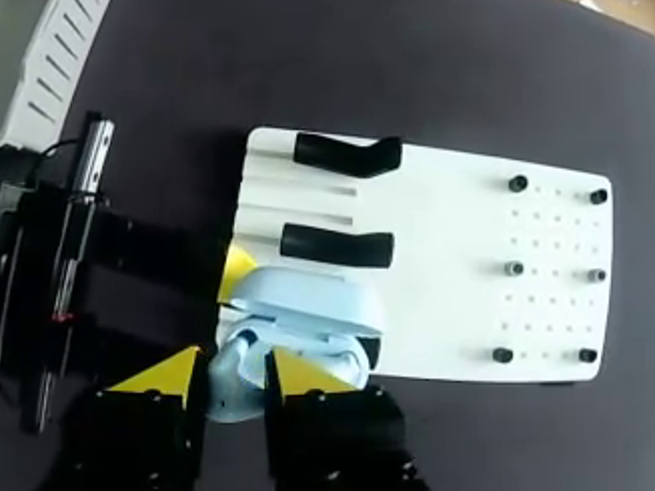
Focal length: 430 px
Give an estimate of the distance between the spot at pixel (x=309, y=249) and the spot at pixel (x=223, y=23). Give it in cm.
That's roughly 20.2 centimeters.
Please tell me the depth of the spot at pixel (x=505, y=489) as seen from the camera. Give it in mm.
Maybe 273 millimeters.
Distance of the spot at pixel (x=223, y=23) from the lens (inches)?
Close to 12.0 inches.
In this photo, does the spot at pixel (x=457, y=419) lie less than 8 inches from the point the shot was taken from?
no
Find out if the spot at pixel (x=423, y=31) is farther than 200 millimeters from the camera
yes
